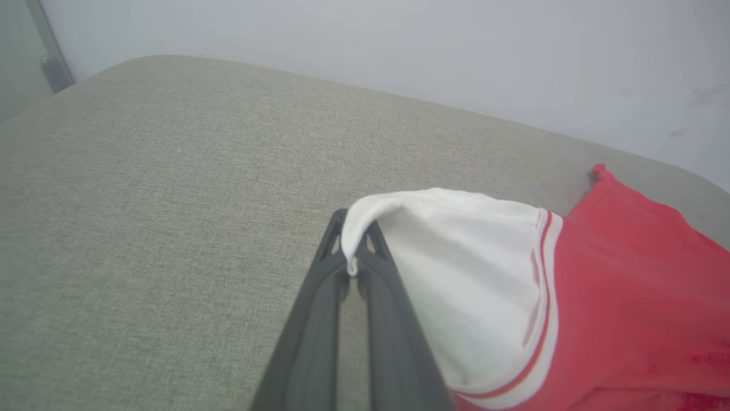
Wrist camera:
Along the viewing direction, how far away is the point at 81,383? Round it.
The point at 81,383 appears at a camera distance of 13 centimeters.
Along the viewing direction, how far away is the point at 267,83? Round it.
The point at 267,83 appears at a camera distance of 38 centimeters.
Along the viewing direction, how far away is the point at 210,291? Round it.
The point at 210,291 appears at a camera distance of 17 centimeters.
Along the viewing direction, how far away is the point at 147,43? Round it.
The point at 147,43 appears at a camera distance of 58 centimeters.
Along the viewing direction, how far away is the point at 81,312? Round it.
The point at 81,312 appears at a camera distance of 15 centimeters.
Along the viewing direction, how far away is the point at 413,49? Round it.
The point at 413,49 appears at a camera distance of 56 centimeters.
